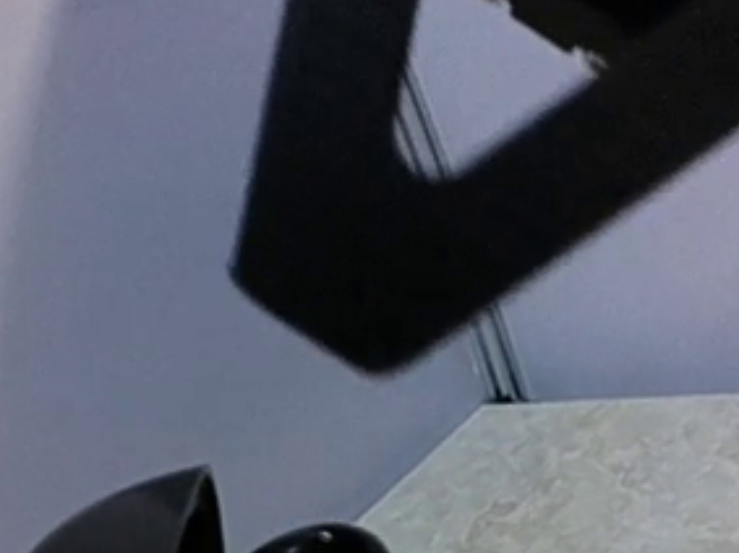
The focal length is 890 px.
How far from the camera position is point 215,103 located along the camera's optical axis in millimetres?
724

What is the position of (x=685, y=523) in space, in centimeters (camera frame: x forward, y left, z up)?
(56.1, -21.6, -16.2)

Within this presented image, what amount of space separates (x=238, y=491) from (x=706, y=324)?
1.435 feet

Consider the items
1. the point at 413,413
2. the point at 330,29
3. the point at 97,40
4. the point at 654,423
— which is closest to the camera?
the point at 330,29

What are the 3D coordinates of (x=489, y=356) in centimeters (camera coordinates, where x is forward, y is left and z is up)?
(93.2, -12.7, -8.3)

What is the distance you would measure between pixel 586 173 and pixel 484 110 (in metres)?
0.807

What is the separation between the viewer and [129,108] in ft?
2.169

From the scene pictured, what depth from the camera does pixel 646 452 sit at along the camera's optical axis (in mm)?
674

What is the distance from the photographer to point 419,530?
688mm

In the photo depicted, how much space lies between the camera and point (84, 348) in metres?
0.605

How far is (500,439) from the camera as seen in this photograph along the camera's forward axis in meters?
0.797

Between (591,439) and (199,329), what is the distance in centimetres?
33.9

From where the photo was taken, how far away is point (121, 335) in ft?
2.060

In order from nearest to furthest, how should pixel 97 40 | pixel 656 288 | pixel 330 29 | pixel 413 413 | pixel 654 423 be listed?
pixel 330 29
pixel 97 40
pixel 654 423
pixel 656 288
pixel 413 413

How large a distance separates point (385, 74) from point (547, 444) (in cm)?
72.6

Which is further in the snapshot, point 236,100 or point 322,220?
point 236,100

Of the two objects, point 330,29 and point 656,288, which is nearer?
point 330,29

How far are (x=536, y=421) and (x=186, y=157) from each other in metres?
0.393

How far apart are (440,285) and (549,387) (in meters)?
0.867

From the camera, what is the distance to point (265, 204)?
0.066 meters

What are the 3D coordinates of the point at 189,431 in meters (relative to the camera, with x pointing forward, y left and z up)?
(0.659, 0.137, -0.117)

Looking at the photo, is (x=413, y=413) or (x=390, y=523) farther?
(x=413, y=413)

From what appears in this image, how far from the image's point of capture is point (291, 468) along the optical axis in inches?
28.56
